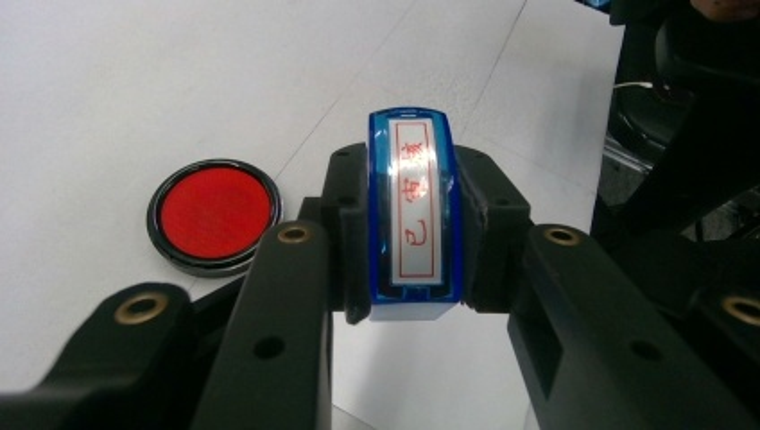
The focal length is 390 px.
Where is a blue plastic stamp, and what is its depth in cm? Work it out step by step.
Location: (414, 230)
Opposite edges: (413, 108), (416, 317)
Apparent size = √((416 - 413)² + (317 - 108)²) = 209 px
Physical size ≈ 5.6 cm
Distance = focal length · physical size / apparent size = 390 · 5.6 / 209 = 10.4 cm
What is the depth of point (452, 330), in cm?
21.2
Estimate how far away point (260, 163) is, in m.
0.242
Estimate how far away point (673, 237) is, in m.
0.288
